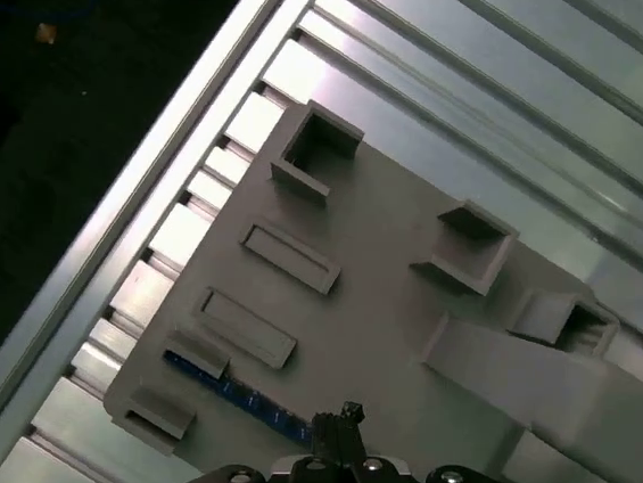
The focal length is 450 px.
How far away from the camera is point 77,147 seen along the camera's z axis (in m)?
1.028

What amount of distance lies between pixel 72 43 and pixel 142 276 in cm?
104.3

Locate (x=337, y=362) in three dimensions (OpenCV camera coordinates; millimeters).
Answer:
(9, 69, 257)

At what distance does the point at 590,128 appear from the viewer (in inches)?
11.17

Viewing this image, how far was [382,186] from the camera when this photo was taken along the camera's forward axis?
26.5 centimetres

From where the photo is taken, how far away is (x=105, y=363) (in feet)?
0.822

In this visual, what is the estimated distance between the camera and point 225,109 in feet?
0.870

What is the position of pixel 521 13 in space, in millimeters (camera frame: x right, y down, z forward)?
(125, -142, 284)

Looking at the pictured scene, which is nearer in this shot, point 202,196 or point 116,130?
point 202,196

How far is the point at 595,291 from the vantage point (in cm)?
27.9

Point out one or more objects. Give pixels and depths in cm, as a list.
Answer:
- grey fixture plate (397, 230): 26.3 cm

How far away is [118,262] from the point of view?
255mm

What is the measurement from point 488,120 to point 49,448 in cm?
32.2

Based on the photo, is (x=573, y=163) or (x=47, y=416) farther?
(x=573, y=163)

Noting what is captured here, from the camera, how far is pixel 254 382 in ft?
0.828

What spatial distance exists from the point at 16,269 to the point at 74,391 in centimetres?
94.3

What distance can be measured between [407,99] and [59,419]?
0.902 ft

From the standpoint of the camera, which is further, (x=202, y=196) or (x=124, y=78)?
(x=124, y=78)
